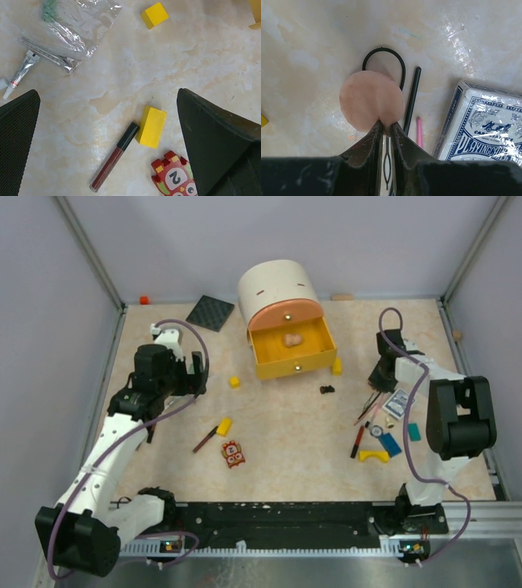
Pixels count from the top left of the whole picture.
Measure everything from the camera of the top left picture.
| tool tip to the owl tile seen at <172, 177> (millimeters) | 228 |
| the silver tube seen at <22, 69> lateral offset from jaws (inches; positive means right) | -4.4 |
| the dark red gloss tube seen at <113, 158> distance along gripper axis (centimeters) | 2.6 |
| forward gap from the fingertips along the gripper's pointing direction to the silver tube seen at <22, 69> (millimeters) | 114 |
